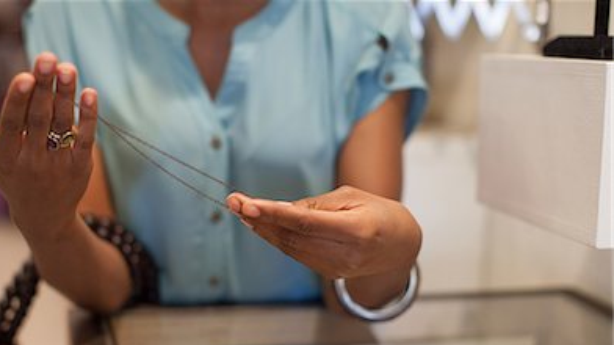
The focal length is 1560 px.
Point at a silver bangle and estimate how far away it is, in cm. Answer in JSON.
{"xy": [384, 309], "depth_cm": 143.7}
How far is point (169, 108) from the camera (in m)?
1.52
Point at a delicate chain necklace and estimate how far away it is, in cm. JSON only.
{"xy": [168, 156], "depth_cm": 143.3}
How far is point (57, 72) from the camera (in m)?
1.12
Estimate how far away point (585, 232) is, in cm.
128.5
